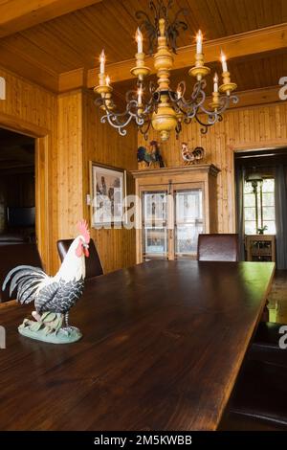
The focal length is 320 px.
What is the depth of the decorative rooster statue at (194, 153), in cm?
430.5
